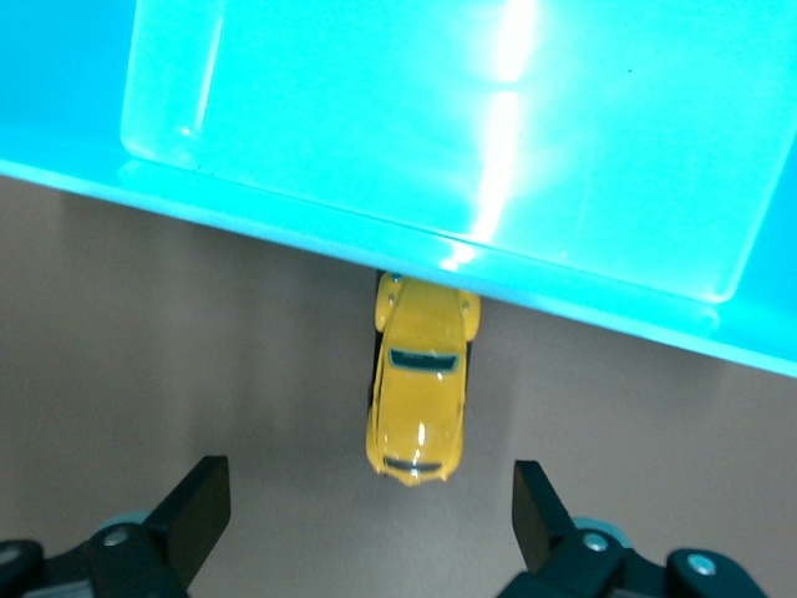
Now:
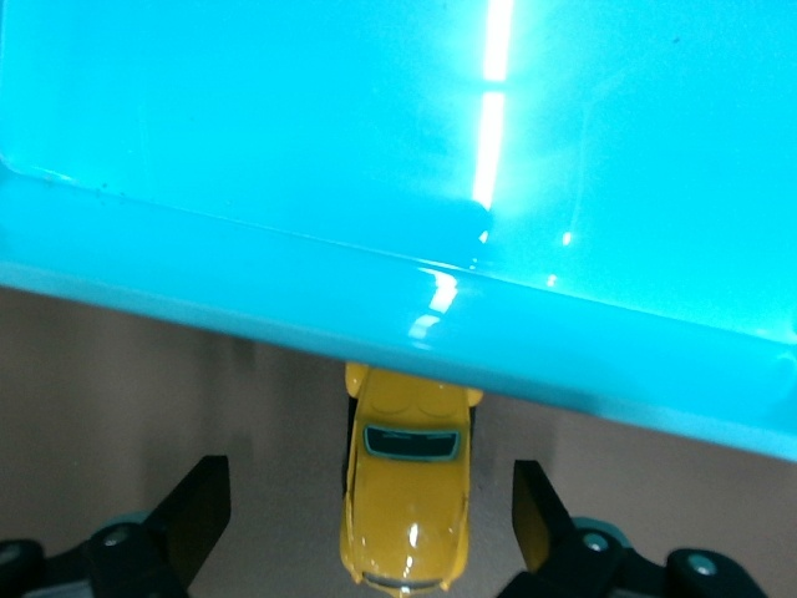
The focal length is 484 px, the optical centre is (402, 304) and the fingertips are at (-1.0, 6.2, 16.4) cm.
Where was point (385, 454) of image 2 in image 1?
[404, 367]
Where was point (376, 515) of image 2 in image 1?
[395, 413]
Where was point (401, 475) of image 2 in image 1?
[414, 383]
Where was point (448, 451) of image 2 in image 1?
[450, 367]
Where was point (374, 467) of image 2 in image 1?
[395, 377]
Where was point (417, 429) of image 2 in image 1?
[428, 351]
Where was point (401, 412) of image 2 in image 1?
[416, 339]
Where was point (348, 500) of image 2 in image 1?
[374, 406]
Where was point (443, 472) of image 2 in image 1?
[445, 382]
